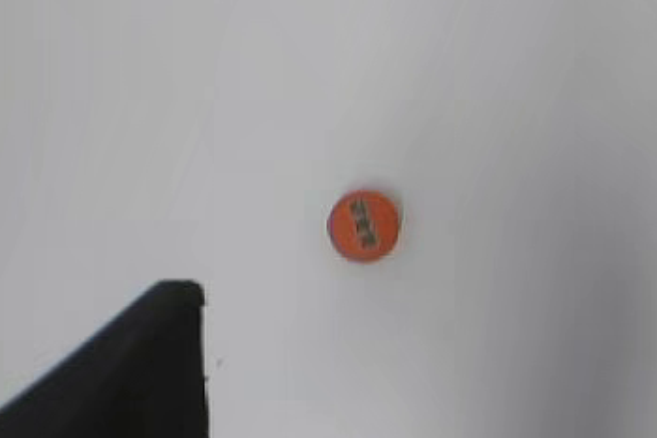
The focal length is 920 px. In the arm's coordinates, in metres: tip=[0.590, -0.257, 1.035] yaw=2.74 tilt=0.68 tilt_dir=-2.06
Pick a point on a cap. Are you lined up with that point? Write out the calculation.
Cap: at (363, 224)
Where the gripper would land if it went straight down: (392, 376)
Gap right in the image: about -0.012 m
Gap up in the image: about 0.060 m
Image right, in the arm's axes = (cos(yaw), sin(yaw)) = (cos(2.74), sin(2.74)) = (-0.920, 0.391)
Image up, in the arm's axes = (-sin(yaw), cos(yaw)) = (-0.391, -0.920)
Move = gap right * image right + gap up * image up = -0.012 * (-0.920, 0.391) + 0.060 * (-0.391, -0.920) = (-0.012, -0.060) m
Goal = tip + move = (0.590, -0.257) + (-0.012, -0.060) = (0.578, -0.317) m
Length of the move = sqrt((-0.012)^2 + (-0.060)^2) = 0.061 m
Lined up (within 0.02 m)? 0.061 >= 0.02, so no
